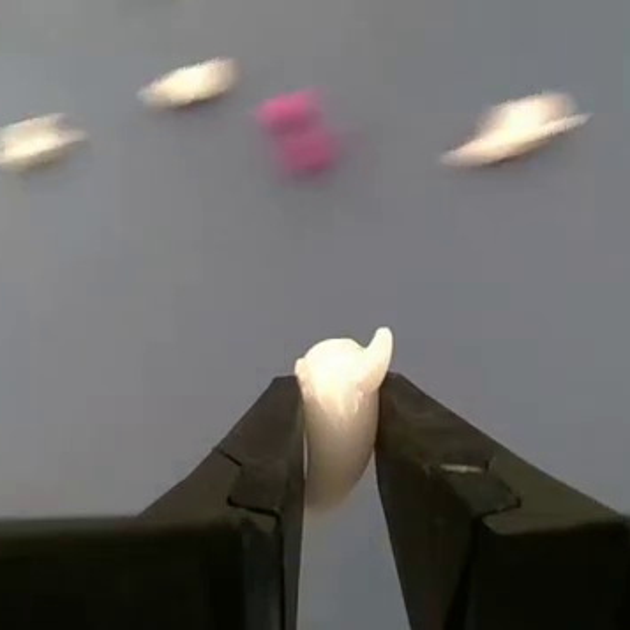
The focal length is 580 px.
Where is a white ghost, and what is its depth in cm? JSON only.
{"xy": [341, 369], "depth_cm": 9.7}
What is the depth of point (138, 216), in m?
0.23
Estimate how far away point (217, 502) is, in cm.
6.2
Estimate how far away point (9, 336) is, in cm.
23.2
